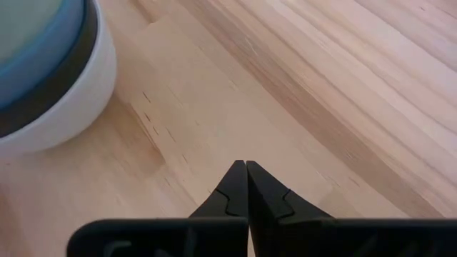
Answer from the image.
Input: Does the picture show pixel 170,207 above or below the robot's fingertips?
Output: Below
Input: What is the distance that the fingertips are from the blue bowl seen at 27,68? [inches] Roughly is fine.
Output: About 5in
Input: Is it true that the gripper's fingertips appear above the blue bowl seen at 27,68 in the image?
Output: No
